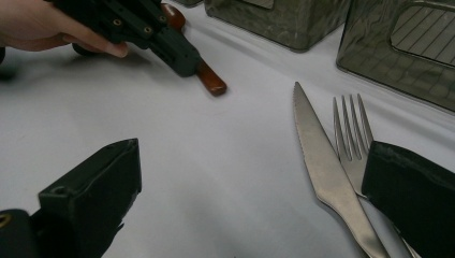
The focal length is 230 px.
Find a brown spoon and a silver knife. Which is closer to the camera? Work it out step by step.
Brown spoon: at (214, 83), depth ≈ 19.5 cm
Silver knife: at (335, 194), depth ≈ 12.8 cm
Compare the depths: 12.8 < 19.5
Closer: silver knife
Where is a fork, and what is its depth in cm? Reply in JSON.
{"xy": [353, 144], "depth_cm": 14.9}
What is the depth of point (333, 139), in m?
0.155
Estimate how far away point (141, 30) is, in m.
0.184
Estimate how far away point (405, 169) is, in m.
0.069
